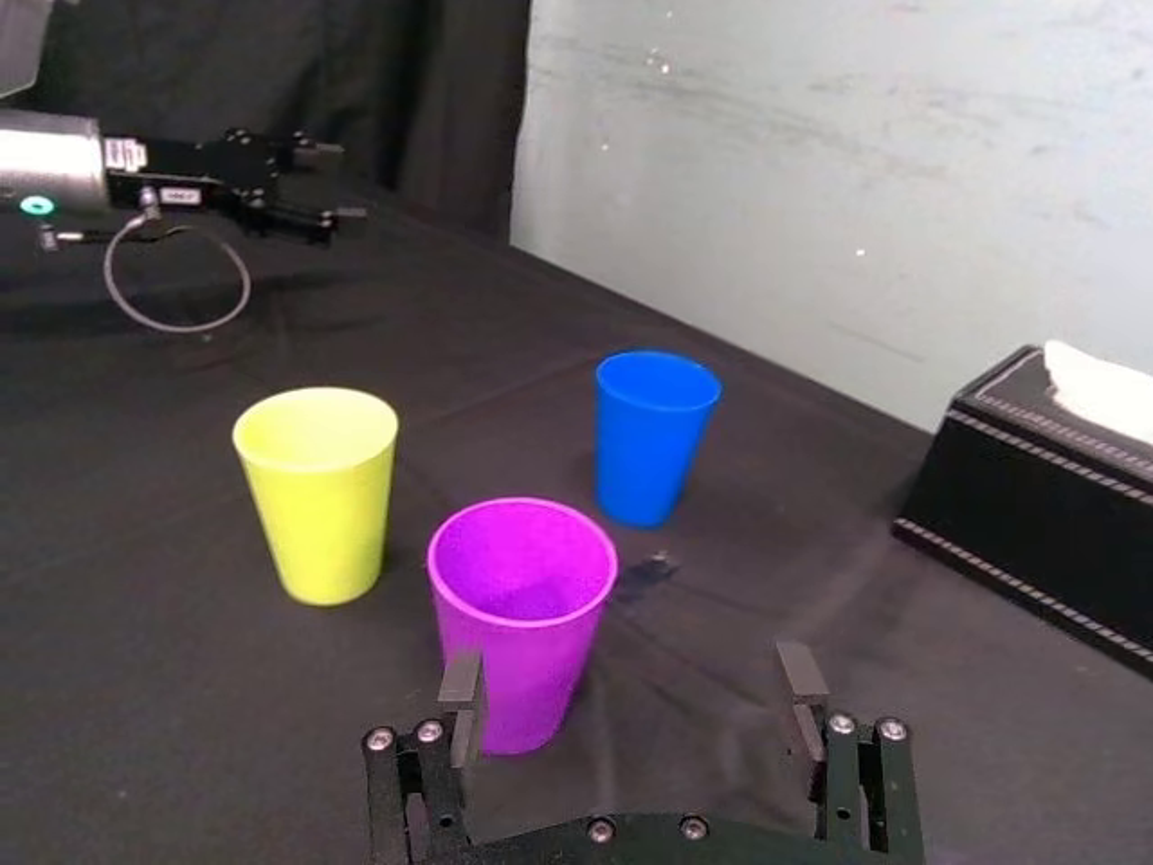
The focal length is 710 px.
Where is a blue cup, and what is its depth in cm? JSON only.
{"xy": [656, 437], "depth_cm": 35.1}
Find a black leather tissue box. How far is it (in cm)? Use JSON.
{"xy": [1063, 492], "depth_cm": 34.1}
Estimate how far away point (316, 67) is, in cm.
86.3
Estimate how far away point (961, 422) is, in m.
0.366
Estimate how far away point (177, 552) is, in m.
0.332
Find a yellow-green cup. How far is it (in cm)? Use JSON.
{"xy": [319, 492], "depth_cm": 27.1}
